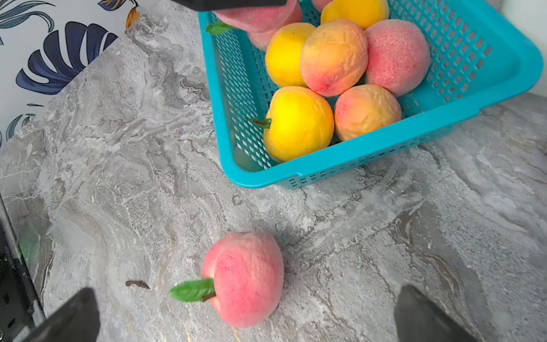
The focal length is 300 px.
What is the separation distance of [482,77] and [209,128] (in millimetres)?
316

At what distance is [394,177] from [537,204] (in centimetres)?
11.5

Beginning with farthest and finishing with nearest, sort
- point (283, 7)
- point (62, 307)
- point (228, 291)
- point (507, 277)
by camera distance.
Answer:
1. point (507, 277)
2. point (228, 291)
3. point (283, 7)
4. point (62, 307)

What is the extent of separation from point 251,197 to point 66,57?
53.8cm

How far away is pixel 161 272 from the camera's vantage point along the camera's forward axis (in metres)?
0.35

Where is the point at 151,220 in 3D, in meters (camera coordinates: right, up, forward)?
(-0.159, -0.057, 0.386)

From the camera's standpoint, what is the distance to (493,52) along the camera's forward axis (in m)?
0.26

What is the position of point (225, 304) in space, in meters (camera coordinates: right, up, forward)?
(-0.040, -0.098, 0.252)

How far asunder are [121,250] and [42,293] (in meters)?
0.12

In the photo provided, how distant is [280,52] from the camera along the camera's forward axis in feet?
1.17

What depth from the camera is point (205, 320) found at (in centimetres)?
32.1

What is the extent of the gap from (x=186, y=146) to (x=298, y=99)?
0.19 m

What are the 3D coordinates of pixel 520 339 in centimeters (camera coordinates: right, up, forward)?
(18.5, -11.6, 26.1)

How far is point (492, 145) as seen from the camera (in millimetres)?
321

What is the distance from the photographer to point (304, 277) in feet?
1.03

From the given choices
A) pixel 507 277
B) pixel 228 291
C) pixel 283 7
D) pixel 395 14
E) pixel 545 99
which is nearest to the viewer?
pixel 283 7

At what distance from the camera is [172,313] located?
0.33m

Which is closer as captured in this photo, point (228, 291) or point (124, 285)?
point (228, 291)

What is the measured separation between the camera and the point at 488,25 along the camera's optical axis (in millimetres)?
256

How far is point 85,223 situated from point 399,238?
0.39m

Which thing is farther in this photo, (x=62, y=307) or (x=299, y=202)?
(x=299, y=202)

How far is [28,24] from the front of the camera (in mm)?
514

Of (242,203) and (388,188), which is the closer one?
(388,188)
